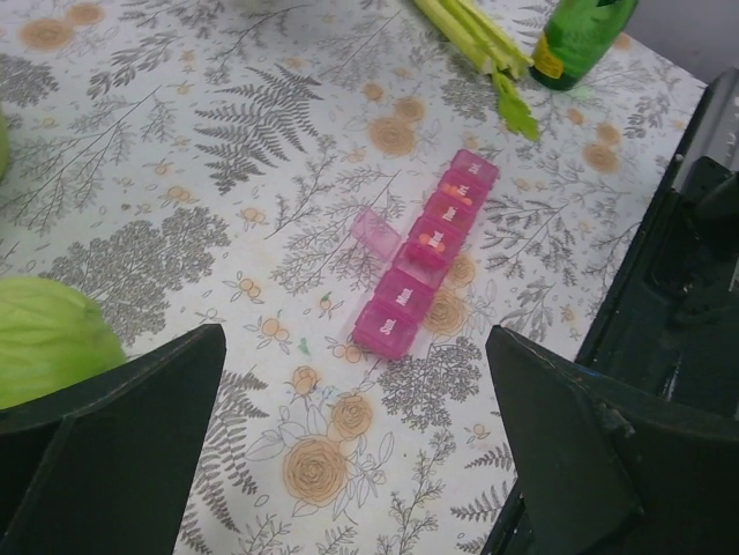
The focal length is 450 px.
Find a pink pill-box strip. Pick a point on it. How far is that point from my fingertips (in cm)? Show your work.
Where the fingertips would meet: pixel (356, 336), depth ≈ 14.9 cm
Pink pill-box strip: pixel (388, 323), depth ≈ 31.0 cm
Forward = object depth - fingertip depth = 31.0 - 14.9 = 16.1 cm
Right of the fingertips ≈ 2.1 cm
Down from the fingertips ≈ 1.0 cm
Total distance = √(forward² + right² + down²) = √(16.1² + 2.1² + 1.0²) = 16.3 cm
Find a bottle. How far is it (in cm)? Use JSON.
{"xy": [583, 28], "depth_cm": 42.7}
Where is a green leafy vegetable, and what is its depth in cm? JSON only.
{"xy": [58, 341], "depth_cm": 20.4}
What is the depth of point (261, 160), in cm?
37.5
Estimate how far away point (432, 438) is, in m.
0.305
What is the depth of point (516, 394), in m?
0.123
